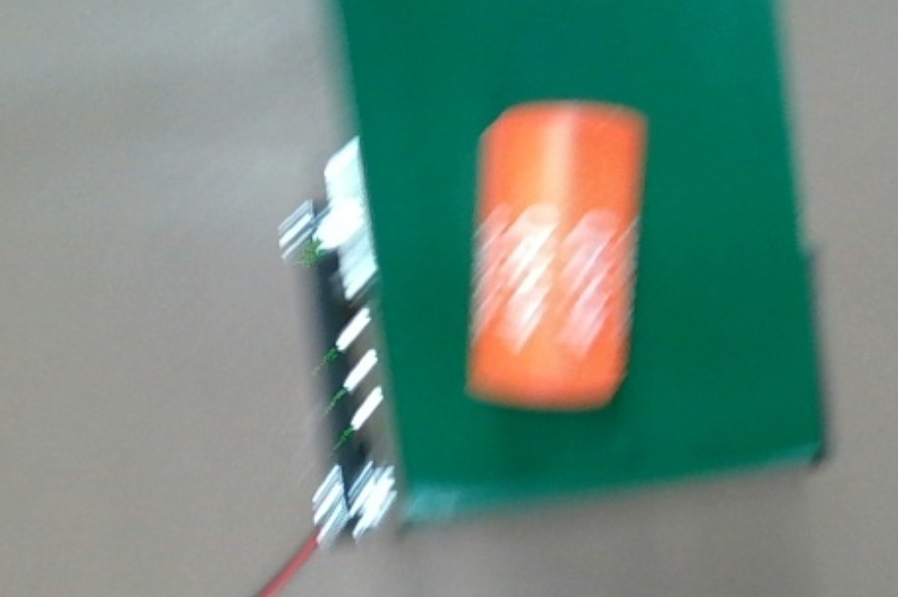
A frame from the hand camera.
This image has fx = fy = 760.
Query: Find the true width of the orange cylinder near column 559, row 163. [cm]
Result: ~5.1 cm
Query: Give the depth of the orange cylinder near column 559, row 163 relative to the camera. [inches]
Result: ~9.1 in
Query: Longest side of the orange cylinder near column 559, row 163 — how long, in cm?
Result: ~9.6 cm
